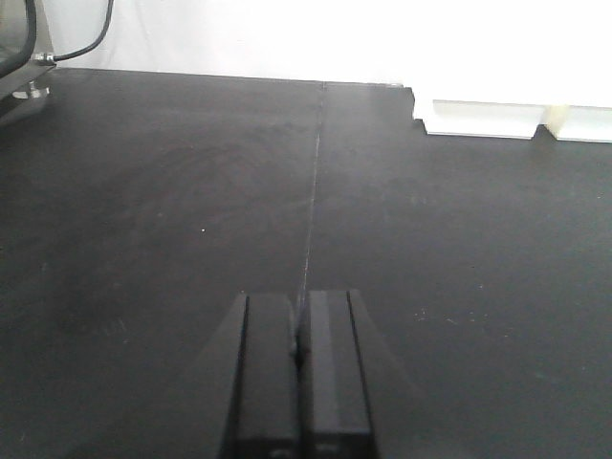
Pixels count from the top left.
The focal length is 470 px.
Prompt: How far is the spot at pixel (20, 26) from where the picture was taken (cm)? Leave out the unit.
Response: 63.7

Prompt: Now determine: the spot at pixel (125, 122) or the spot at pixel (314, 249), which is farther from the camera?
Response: spot at pixel (125, 122)

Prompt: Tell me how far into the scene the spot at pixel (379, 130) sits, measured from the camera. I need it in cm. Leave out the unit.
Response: 60.7

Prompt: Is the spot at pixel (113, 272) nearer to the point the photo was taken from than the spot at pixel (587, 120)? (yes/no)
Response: yes

